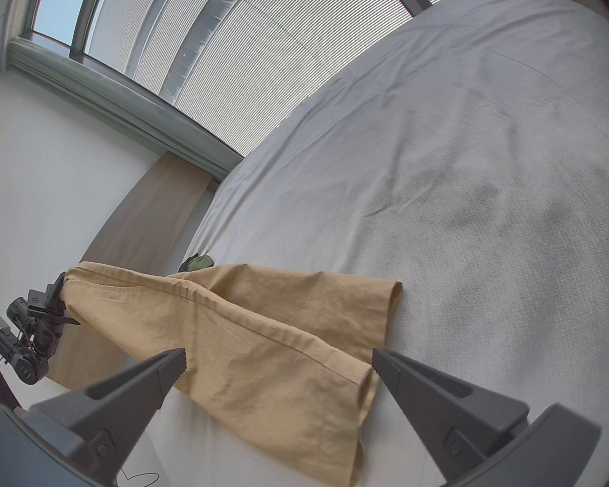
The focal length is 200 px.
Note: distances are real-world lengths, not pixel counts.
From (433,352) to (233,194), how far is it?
826 mm

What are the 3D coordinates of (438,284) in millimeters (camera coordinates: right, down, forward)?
(101, 30, 135)

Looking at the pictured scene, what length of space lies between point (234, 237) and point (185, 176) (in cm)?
99.3

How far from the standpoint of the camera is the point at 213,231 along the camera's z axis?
74.4 cm

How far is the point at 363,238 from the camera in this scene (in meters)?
0.211

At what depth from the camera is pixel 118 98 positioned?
752 millimetres

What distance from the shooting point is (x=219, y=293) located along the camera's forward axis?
0.242 metres

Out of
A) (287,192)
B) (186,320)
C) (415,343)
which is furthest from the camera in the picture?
(287,192)

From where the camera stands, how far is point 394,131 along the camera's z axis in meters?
0.257

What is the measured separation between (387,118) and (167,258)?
1.113 metres

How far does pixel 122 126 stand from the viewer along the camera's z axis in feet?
3.038

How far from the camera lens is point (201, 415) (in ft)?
0.773

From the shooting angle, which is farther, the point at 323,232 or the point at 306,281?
the point at 323,232

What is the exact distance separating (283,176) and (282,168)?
0.052m

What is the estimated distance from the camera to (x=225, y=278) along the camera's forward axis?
0.806ft

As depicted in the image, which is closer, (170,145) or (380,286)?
(380,286)

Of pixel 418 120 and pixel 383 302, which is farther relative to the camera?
pixel 418 120

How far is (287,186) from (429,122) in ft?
0.971

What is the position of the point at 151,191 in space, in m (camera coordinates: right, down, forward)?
(-0.911, -0.327, 0.979)

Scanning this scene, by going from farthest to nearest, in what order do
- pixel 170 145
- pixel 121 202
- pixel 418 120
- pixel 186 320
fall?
pixel 170 145 > pixel 121 202 > pixel 418 120 > pixel 186 320

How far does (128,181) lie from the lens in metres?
0.934

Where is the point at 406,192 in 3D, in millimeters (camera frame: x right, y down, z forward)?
(106, -52, 195)

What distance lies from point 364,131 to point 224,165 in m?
1.186
